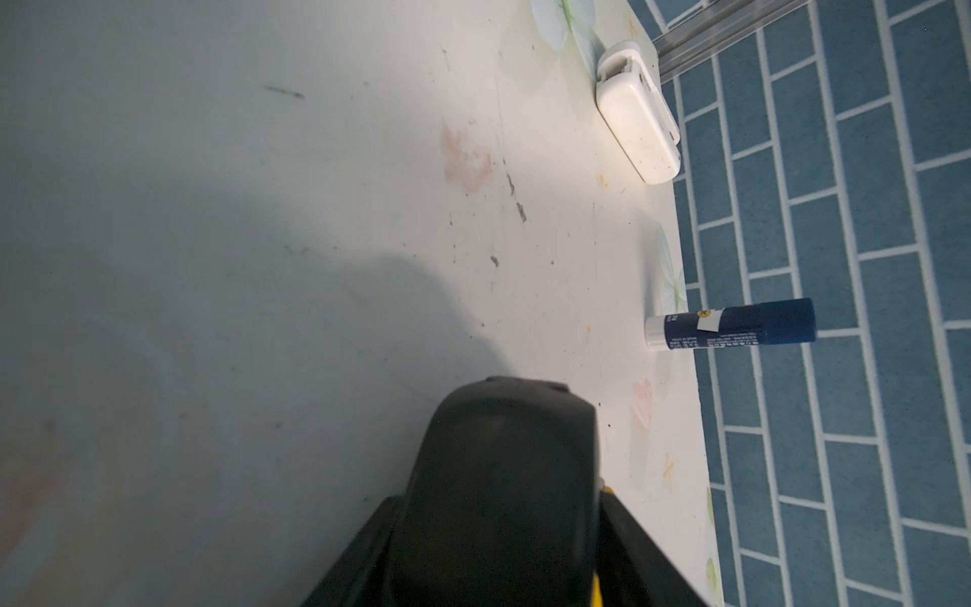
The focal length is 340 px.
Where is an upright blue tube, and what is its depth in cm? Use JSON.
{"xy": [736, 328], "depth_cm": 22.3}
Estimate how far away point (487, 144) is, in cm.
14.8
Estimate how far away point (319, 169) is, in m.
0.094
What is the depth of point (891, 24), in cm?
30.6
